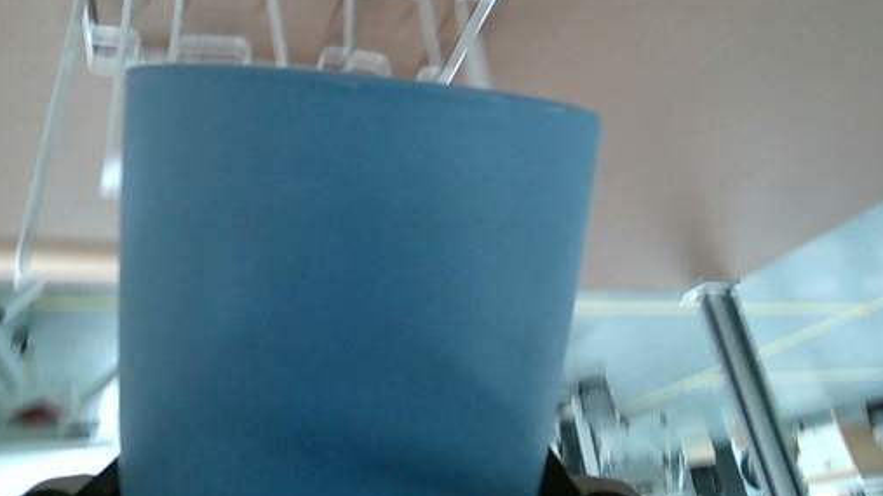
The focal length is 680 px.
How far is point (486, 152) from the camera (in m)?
0.086
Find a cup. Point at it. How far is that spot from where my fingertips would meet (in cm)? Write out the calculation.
Where the fingertips would meet: pixel (347, 421), depth: about 16.4 cm
Cup: pixel (352, 317), depth: about 8.6 cm
Ahead = object depth - fingertip depth = 8.6 - 16.4 = -7.8 cm
Right of the fingertips: about 0.6 cm
Down from the fingertips: about -4.3 cm
Total distance = sqrt(ahead^2 + right^2 + down^2) = sqrt((-7.8)^2 + 0.6^2 + (-4.3)^2) = 8.9 cm
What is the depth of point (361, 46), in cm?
43.0
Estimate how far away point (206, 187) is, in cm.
8.6
